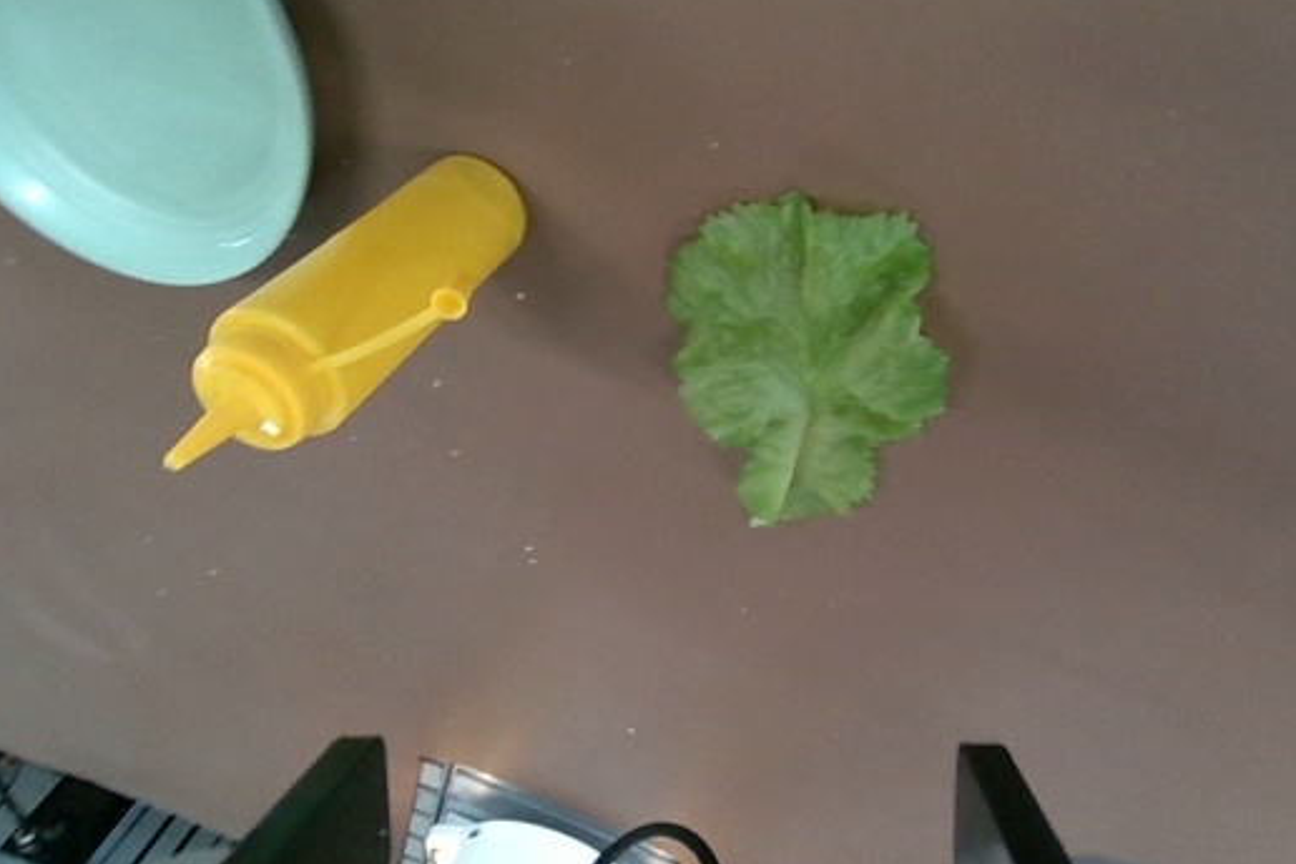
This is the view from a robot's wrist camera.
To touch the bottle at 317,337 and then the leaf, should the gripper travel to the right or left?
Right
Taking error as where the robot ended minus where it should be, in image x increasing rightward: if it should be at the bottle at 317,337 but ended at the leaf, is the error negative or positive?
Positive
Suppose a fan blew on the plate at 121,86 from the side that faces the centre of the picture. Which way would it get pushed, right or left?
Left
